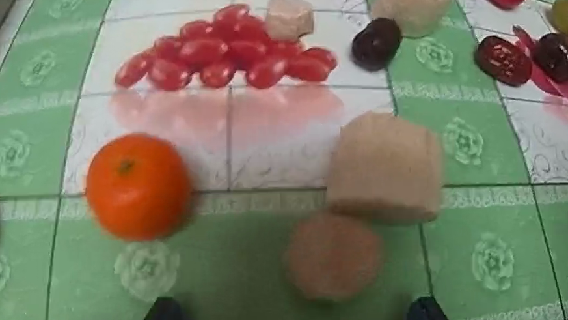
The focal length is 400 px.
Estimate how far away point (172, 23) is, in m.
0.17
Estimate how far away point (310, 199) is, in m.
0.14
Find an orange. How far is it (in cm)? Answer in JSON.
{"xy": [138, 185], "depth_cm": 11.1}
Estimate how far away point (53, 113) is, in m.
0.15
